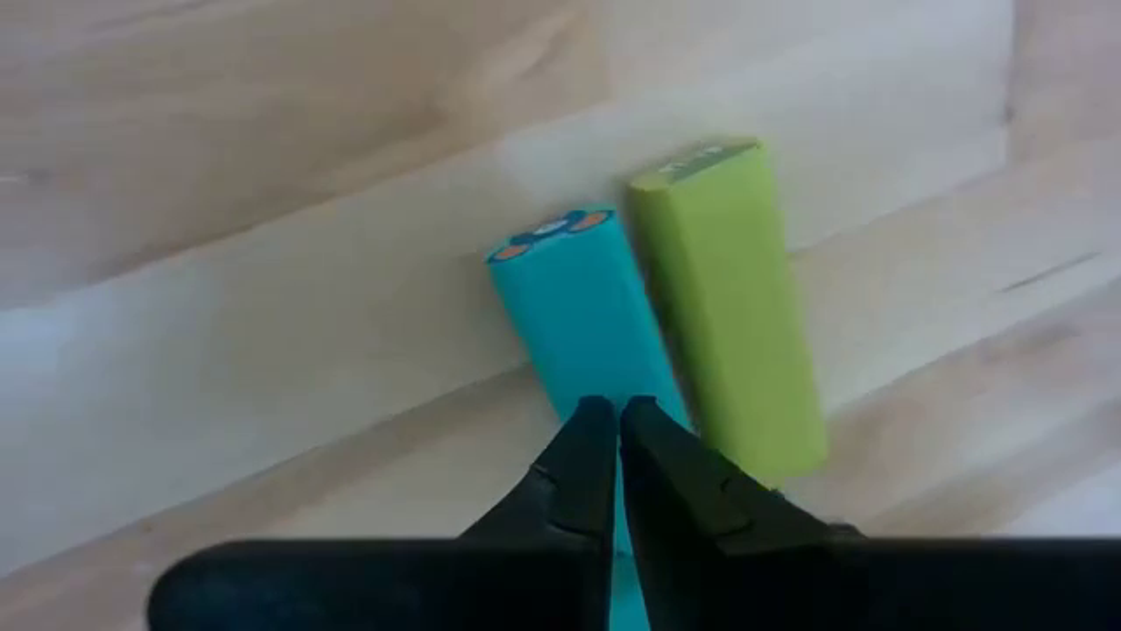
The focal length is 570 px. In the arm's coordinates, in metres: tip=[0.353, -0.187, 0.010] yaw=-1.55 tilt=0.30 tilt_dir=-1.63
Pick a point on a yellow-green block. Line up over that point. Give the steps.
Yellow-green block: at (727, 300)
Going straight down, the gripper lands at: (586, 378)
Error right in the picture ≈ 0.024 m
Error up in the picture ≈ 0.019 m
Picture right, in the arm's axes = (cos(yaw), sin(yaw)) = (cos(-1.55), sin(-1.55)) = (0.021, -1.000)
Picture up, in the arm's axes = (-sin(yaw), cos(yaw)) = (1.000, 0.021)
Move = error right × picture right + error up × picture up = 0.024 × (0.021, -1.000) + 0.019 × (1.000, 0.021) = (0.020, -0.024) m
Target = tip + move = (0.353, -0.187) + (0.020, -0.024) = (0.373, -0.211) m
Length of the move = √(0.020² + (-0.024)²) = 0.031 m
Lined up before moving (within 0.02 m)? 0.031 ≥ 0.02, so no
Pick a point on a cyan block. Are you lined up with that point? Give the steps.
Cyan block: at (587, 325)
Going straight down, the gripper lands at: (586, 378)
Error right in the picture ≈ -0.006 m
Error up in the picture ≈ 0.019 m
Picture right, in the arm's axes = (cos(yaw), sin(yaw)) = (cos(-1.55), sin(-1.55)) = (0.021, -1.000)
Picture up, in the arm's axes = (-sin(yaw), cos(yaw)) = (1.000, 0.021)
Move = error right × picture right + error up × picture up = -0.006 × (0.021, -1.000) + 0.019 × (1.000, 0.021) = (0.019, 0.006) m
Target = tip + move = (0.353, -0.187) + (0.019, 0.006) = (0.372, -0.181) m
Length of the move = √(0.019² + 0.006²) = 0.01992 m
Lined up (within 0.02 m)? 0.01992 < 0.02, so yes
